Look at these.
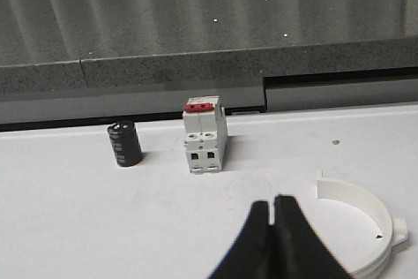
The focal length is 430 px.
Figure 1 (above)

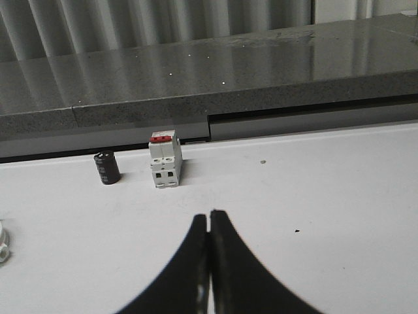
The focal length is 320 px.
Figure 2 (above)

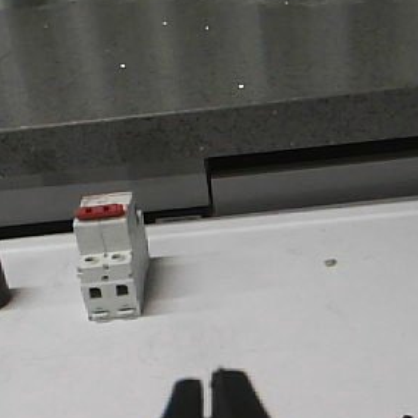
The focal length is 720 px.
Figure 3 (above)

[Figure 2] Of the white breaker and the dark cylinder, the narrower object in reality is the dark cylinder.
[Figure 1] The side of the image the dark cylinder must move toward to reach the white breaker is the right.
